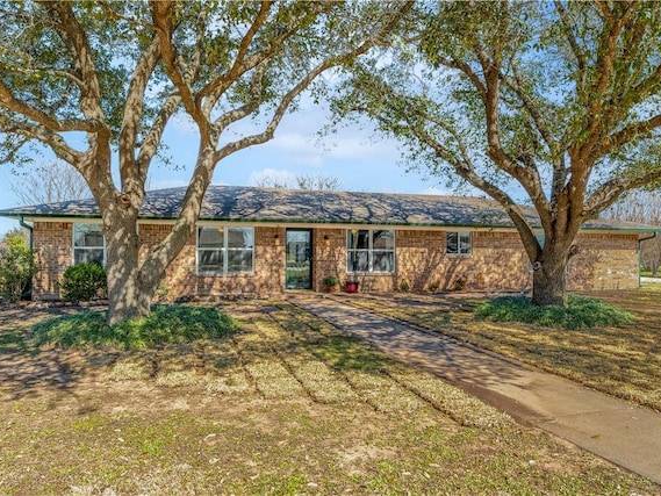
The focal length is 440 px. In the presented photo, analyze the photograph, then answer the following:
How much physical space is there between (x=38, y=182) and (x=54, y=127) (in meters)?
27.7

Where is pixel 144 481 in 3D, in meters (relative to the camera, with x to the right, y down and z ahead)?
(-1.33, 1.67, 3.09)

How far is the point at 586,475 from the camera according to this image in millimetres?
3364

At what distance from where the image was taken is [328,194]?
59.7 ft

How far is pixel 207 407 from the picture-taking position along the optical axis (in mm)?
4565

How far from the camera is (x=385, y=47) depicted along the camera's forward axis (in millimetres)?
7802

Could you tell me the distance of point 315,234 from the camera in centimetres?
1515

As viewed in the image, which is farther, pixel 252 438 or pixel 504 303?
pixel 504 303

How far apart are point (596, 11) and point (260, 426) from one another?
327 inches

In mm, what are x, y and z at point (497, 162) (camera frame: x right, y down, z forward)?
(3789, -1952, 10094)

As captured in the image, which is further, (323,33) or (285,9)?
(323,33)

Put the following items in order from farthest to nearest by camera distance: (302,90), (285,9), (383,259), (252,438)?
(383,259)
(302,90)
(285,9)
(252,438)

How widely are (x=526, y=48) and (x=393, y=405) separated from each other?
7.38 meters

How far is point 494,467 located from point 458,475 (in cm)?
34

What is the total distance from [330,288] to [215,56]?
32.2ft

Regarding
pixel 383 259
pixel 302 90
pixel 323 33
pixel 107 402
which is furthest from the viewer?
pixel 383 259

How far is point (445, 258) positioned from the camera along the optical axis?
54.3 feet

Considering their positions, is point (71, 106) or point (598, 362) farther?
point (71, 106)

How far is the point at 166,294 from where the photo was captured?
1311 centimetres

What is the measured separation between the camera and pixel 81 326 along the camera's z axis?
7.46m

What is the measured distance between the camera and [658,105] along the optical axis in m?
9.20

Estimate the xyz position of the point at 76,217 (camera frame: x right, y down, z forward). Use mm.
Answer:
(-7175, -852, 12132)

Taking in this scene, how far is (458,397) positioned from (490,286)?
1295 centimetres
